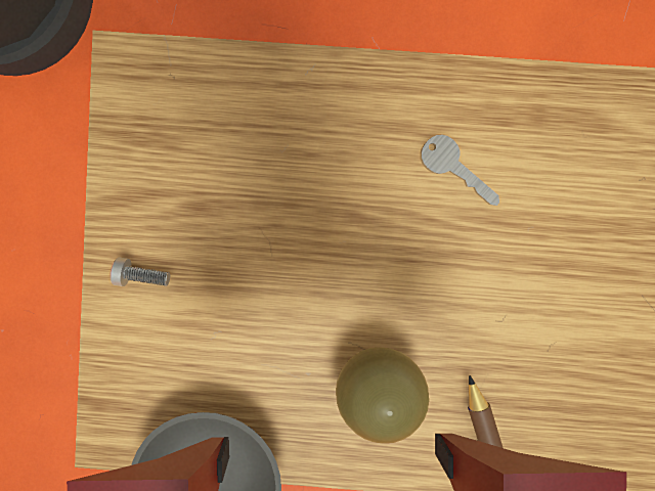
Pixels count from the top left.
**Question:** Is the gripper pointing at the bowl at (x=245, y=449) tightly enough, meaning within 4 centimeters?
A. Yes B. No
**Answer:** B

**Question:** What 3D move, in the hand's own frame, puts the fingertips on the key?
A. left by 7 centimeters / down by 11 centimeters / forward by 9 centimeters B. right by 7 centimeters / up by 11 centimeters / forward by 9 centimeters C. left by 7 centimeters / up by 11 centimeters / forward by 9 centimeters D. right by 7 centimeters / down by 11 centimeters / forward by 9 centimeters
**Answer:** B

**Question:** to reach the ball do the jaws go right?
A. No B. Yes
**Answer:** B

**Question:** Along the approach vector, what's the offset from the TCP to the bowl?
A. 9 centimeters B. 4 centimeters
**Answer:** A

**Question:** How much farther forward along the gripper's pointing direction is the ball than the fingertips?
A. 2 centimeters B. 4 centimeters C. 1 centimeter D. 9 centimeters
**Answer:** B

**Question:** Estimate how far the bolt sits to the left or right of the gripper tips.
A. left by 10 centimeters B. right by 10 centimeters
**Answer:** A

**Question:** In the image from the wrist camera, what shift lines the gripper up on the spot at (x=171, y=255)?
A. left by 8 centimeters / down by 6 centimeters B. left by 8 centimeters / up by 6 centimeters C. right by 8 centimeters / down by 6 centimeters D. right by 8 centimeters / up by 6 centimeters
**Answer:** B

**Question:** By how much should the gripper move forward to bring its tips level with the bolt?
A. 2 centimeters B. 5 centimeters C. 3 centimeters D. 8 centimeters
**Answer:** D

